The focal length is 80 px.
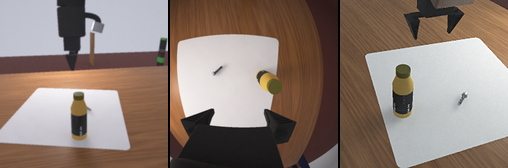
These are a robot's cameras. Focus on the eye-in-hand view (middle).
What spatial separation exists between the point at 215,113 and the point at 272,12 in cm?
46.2

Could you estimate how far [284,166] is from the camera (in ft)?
1.78

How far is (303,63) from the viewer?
0.29 m

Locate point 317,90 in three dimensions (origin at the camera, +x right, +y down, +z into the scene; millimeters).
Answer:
(313, 30, 333)

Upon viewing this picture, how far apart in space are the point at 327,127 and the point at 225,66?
257.9 centimetres

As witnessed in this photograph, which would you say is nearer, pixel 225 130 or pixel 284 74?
pixel 225 130

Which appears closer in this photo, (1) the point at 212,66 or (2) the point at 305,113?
(1) the point at 212,66

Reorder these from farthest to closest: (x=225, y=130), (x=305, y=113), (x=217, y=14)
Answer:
(x=305, y=113) > (x=217, y=14) > (x=225, y=130)

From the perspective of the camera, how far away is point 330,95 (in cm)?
111.9

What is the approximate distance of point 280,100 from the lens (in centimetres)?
32.1

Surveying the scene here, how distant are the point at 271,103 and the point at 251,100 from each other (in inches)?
3.07

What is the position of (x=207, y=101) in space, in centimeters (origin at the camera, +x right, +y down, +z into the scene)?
(-18.3, 7.1, 29.3)

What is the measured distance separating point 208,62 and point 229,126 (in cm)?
28.1

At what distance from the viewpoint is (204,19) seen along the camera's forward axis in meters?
0.21

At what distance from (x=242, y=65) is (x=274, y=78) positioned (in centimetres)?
13.5

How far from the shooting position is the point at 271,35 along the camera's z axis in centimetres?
25.9

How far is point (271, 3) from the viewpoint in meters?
0.22

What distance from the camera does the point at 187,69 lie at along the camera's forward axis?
254 millimetres

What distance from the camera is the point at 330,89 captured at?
1086 mm

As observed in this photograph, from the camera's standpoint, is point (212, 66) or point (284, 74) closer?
point (212, 66)

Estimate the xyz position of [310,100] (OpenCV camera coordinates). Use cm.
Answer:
(27.8, 7.7, 34.2)

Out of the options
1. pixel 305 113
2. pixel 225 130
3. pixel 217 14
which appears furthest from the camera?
pixel 305 113

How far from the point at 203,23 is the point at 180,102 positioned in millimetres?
359
